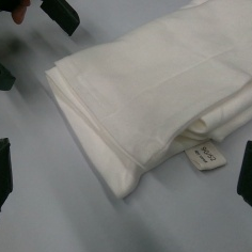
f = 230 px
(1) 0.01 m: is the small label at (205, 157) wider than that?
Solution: yes
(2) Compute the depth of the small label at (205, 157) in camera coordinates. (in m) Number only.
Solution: 0.165
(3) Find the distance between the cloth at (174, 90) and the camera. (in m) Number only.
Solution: 0.172
